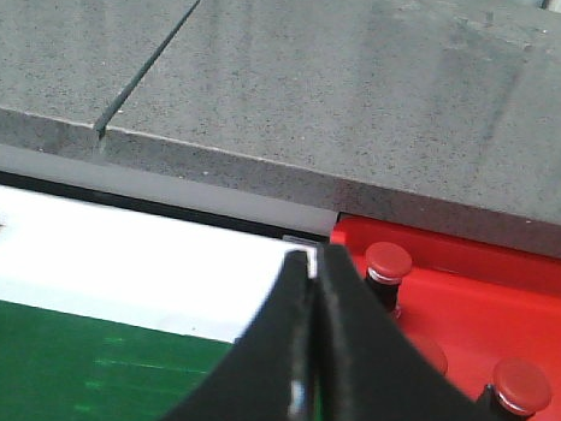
Please estimate how far the red button near 521,385 lies ahead of the gripper tips along its pointing axis. Measure in cm. 21.3
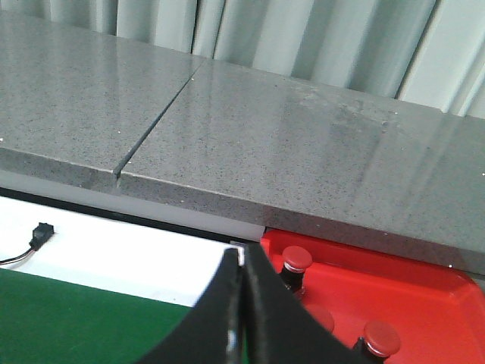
Please estimate how far the red button near 383,339 lies ahead of the gripper tips along its pointing axis. Measure in cm. 20.8
